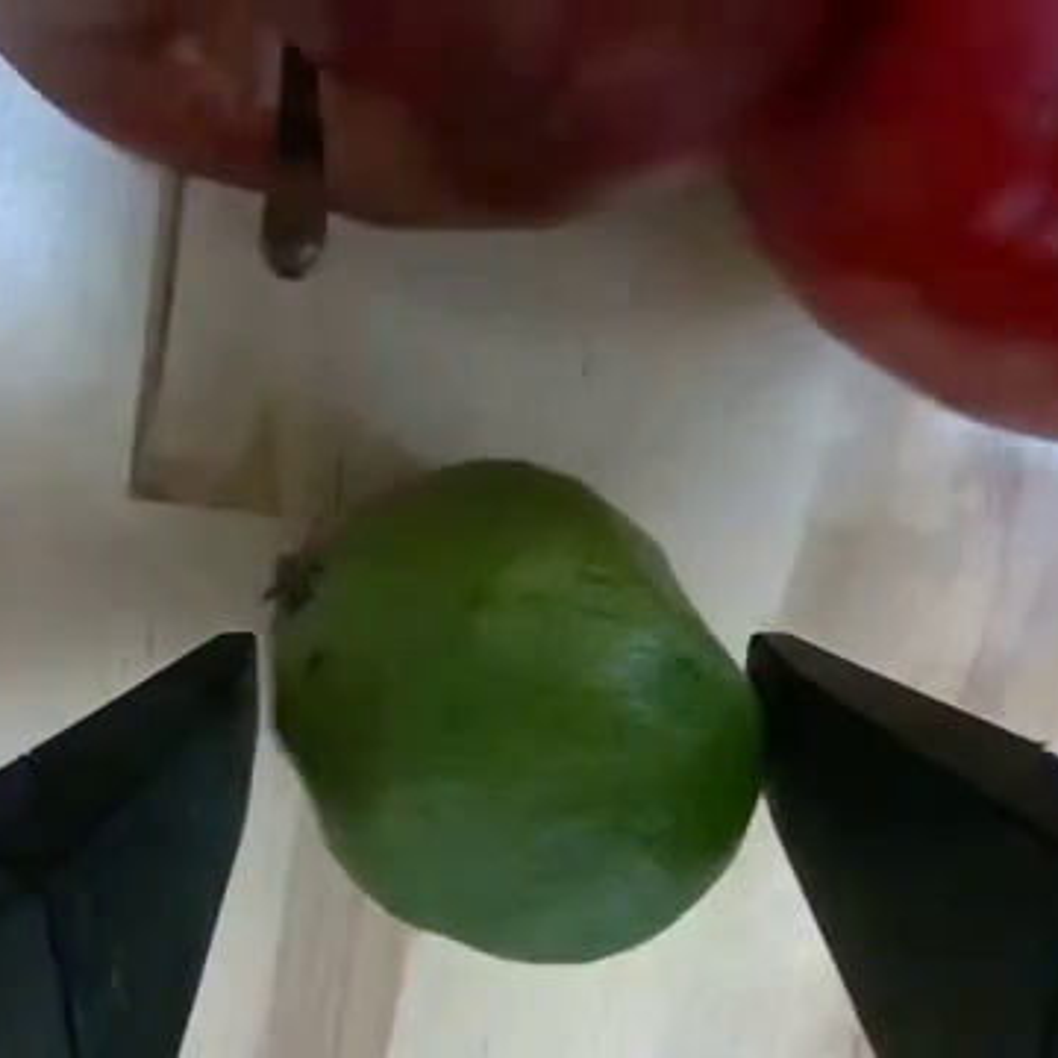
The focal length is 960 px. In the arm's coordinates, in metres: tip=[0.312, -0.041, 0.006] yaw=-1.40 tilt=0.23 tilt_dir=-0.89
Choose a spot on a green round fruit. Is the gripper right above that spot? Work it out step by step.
Green round fruit: at (512, 706)
Spot straight below the gripper: (530, 683)
Gap right in the picture ~ -0.009 m
Gap up in the picture ~ 0.009 m (measured parallel to the ground, though from here the point appears below the landing spot)
Picture right, in the arm's axes = (cos(yaw), sin(yaw)) = (cos(-1.40), sin(-1.40)) = (0.170, -0.985)
Picture up, in the arm's axes = (-sin(yaw), cos(yaw)) = (0.985, 0.170)
Move = gap right * picture right + gap up * picture up = -0.009 * (0.170, -0.985) + 0.009 * (0.985, 0.170) = (0.007, 0.010) m
Goal = tip + move = (0.312, -0.041) + (0.007, 0.010) = (0.319, -0.031) m
Length of the move = sqrt(0.007**2 + 0.010**2) = 0.012 m
Lined up (within 0.02 m)? 0.012 < 0.02, so yes
